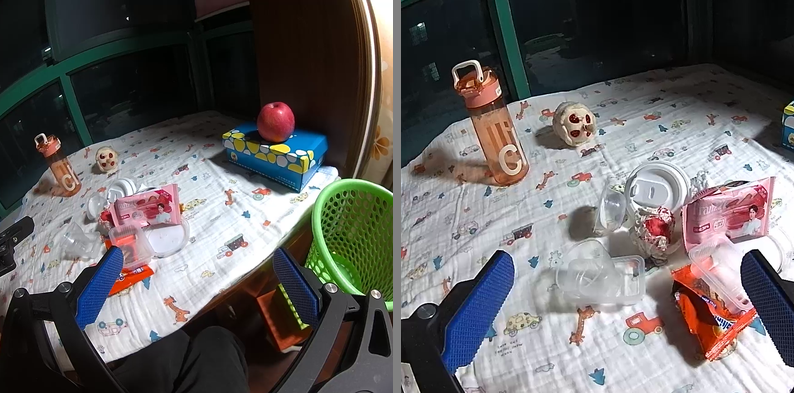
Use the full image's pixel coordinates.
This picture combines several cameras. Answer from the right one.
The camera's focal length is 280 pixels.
is the small plush toy at <573, 124> thinner than 20 cm across Answer: yes
Is the small plush toy at <573, 124> nearer to the camera than the white cloth at <580, 365>, or the other way round? Answer: the white cloth
